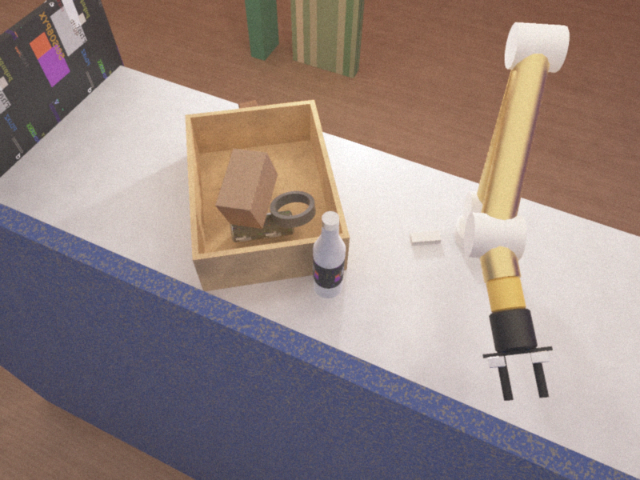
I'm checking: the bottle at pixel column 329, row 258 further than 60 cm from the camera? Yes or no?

yes

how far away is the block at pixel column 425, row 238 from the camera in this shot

Approximately 114.7 cm.

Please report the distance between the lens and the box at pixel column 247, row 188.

I'd estimate 103.0 cm.

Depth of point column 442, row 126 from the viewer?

Point column 442, row 126 sits about 252.9 cm away.

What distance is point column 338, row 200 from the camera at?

I'd say 106.9 cm.

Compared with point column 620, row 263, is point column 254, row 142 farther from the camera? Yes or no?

yes

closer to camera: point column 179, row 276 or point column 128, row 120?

Point column 179, row 276.

